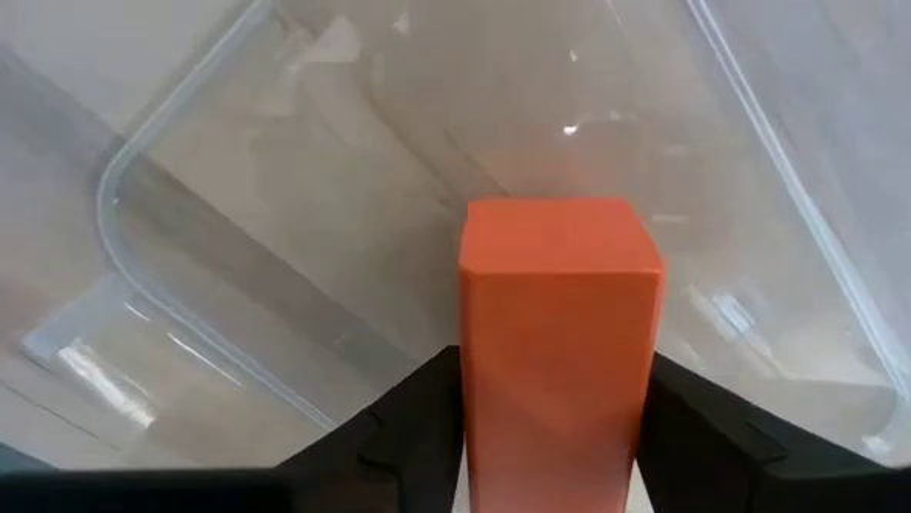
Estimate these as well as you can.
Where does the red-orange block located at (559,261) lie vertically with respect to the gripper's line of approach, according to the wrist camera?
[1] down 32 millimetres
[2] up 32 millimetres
[2] up 32 millimetres
